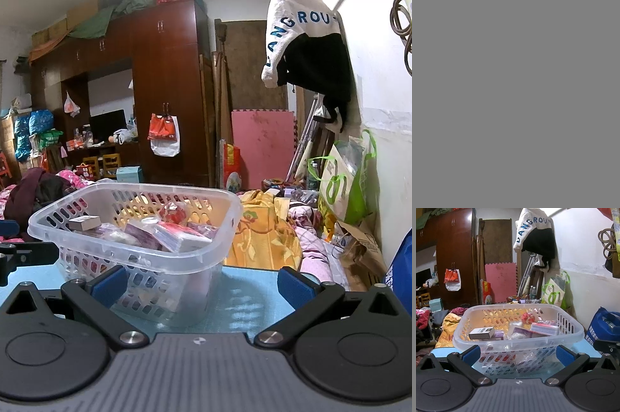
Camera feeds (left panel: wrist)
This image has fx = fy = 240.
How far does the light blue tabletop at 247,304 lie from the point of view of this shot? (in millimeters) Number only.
302
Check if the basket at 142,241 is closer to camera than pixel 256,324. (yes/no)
no
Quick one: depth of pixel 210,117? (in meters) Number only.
2.373
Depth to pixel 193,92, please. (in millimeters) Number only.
2171
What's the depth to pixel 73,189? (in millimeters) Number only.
1277
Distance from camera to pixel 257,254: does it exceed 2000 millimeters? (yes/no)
no
